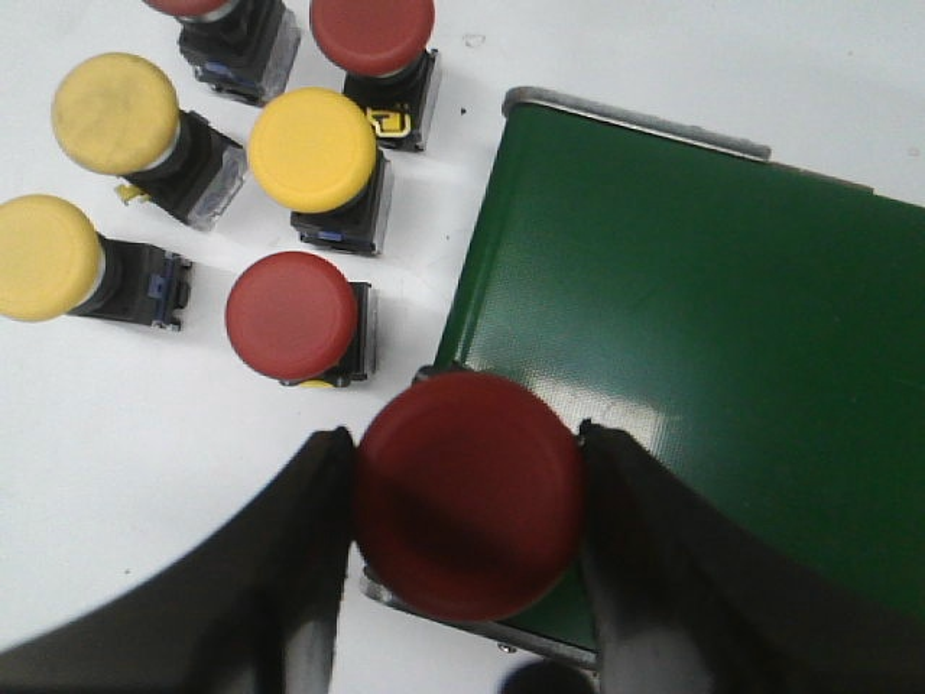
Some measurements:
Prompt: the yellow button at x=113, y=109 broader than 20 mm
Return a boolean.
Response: True

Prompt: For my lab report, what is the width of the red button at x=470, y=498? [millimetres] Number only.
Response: 37

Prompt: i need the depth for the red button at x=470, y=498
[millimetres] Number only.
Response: 112

